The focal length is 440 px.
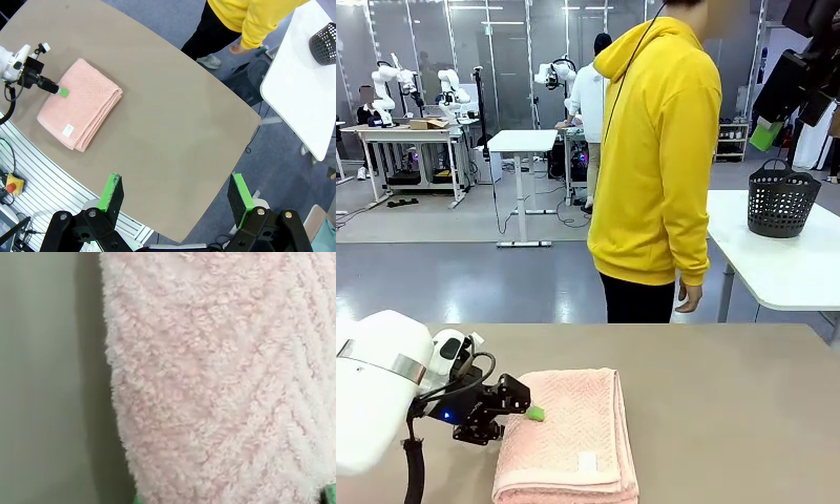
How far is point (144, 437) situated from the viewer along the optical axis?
0.384 ft

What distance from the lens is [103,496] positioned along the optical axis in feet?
0.508

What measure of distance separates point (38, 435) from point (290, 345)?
3.26 inches

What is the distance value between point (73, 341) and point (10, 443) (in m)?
0.039

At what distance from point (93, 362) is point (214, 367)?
1.99 inches

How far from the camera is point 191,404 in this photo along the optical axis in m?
0.115

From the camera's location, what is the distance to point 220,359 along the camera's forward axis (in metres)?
0.115

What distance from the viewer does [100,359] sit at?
15.0cm

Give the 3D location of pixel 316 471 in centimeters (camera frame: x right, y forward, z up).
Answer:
(4.5, 12.8, -2.9)

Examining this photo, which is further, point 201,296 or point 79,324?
point 79,324

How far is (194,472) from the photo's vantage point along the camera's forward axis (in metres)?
0.116

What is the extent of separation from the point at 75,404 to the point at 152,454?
41mm

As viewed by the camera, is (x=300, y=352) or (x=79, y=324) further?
(x=79, y=324)

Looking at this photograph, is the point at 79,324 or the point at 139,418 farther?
the point at 79,324

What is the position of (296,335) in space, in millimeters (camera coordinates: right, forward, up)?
(36, 122, 12)

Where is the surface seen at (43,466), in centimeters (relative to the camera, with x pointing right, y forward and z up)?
(-4.1, 13.9, -2.8)

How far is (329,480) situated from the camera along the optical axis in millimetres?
135

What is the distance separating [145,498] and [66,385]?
0.047 m

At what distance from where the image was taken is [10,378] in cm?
13.1

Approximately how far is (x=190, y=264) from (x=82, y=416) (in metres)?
0.065

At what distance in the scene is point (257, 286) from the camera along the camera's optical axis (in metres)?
0.116
